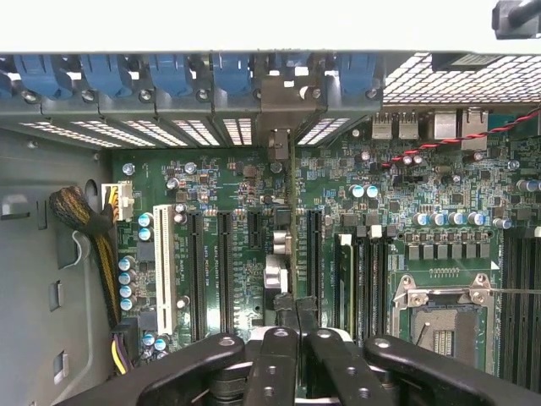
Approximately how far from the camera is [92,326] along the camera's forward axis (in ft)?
0.678

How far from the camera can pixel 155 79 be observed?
107mm

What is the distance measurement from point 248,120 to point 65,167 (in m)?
0.113

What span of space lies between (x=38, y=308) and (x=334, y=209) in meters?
0.179

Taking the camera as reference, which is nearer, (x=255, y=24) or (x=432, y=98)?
(x=255, y=24)

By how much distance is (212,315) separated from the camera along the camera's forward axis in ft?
0.764

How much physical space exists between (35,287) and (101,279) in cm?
6.4

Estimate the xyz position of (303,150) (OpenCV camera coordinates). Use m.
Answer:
(0.023, -0.039, 0.230)

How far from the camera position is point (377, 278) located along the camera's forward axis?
0.773 ft

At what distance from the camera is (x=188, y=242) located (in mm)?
227

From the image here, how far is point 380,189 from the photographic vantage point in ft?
0.766

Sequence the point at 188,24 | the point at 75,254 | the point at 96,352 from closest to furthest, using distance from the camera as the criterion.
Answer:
1. the point at 188,24
2. the point at 75,254
3. the point at 96,352

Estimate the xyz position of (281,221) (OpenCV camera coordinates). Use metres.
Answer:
(0.006, 0.007, 0.173)

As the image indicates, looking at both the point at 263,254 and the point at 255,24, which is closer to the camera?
the point at 255,24

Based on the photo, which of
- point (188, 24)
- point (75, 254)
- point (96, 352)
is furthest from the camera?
point (96, 352)

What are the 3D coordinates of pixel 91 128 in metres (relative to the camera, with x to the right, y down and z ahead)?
(-0.078, -0.035, 0.145)

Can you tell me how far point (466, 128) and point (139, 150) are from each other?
212 mm

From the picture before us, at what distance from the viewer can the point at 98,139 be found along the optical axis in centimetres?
17.8

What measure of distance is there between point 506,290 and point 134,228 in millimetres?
259

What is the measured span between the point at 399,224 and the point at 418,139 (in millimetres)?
60

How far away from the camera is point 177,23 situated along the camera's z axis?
77mm

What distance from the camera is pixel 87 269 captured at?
0.202m

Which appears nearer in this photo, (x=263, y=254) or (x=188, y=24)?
(x=188, y=24)
